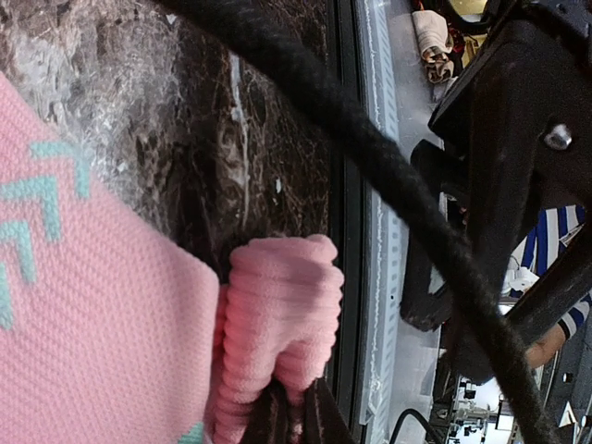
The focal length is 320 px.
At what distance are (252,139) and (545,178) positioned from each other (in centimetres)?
11.6

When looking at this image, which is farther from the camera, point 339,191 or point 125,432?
point 339,191

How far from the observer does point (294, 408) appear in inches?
3.02

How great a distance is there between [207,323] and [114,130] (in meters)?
0.050

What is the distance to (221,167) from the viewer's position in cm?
9.5

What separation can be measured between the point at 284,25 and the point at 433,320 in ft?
0.468

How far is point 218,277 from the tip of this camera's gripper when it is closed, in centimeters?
4.4

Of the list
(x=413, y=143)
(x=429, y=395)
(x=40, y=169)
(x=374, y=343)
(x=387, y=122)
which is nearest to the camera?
(x=40, y=169)

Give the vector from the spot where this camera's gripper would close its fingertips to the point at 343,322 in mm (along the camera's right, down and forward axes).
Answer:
(28, 1, 76)

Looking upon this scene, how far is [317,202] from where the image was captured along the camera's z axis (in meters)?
0.145

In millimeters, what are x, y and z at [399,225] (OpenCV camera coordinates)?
(92, 2, 255)

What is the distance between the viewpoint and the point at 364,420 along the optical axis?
0.196m

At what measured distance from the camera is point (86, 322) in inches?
1.95

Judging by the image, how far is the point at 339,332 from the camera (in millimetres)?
167

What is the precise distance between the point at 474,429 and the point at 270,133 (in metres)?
3.615

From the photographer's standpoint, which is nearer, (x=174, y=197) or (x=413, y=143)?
(x=174, y=197)

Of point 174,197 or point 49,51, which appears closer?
point 49,51

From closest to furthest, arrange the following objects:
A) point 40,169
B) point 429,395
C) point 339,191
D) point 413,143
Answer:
point 40,169 → point 339,191 → point 413,143 → point 429,395

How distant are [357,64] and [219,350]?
19.7 centimetres

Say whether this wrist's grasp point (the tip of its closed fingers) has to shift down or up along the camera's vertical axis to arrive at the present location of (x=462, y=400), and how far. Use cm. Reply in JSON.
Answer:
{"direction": "down", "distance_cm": 169.2}

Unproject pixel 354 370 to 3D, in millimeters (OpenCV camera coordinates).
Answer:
(43, 95, 188)

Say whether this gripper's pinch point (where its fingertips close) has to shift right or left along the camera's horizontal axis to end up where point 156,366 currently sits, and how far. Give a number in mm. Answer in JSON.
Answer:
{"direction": "left", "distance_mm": 31}

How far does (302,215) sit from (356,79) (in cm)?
11.8

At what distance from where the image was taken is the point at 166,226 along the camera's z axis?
0.078 meters

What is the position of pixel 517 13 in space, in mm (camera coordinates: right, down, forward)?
(68, -62, 63)

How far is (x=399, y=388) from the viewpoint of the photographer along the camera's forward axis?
27.9 cm

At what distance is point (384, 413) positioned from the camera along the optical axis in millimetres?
238
